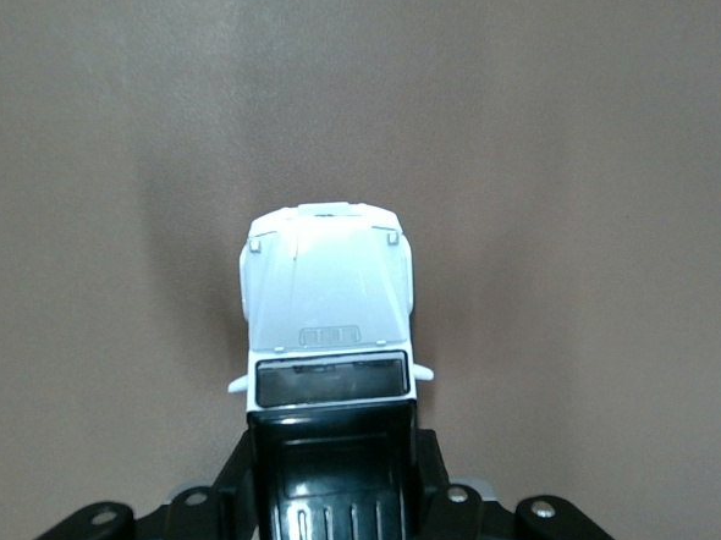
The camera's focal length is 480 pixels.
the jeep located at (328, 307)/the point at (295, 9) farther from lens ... the point at (295, 9)
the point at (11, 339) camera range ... 6.3 inches
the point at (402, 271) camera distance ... 5.5 inches
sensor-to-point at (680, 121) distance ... 6.6 inches
